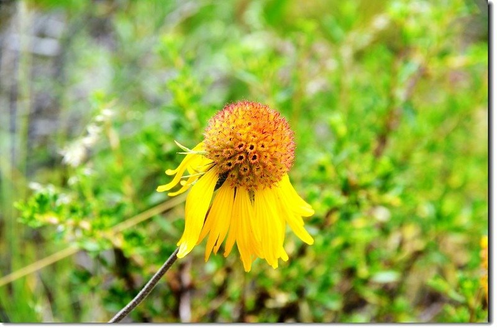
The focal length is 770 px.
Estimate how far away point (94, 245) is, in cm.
25.7
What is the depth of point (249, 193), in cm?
20.3
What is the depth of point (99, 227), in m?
0.261
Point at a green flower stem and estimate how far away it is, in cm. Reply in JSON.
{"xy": [145, 289], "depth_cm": 19.3}
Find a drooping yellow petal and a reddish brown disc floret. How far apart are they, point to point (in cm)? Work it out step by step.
Drooping yellow petal: pixel (196, 211), depth: about 20.4 cm
Reddish brown disc floret: pixel (250, 144), depth: about 20.2 cm
Gap across the image: about 2.3 cm
Depth gap = 20.4 - 20.2 = 0.2 cm
Straight-line distance = sqrt(gap across the image^2 + depth gap^2) = sqrt(2.3^2 + 0.2^2) = 2.3 cm
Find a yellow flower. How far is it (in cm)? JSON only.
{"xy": [241, 185], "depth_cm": 20.1}
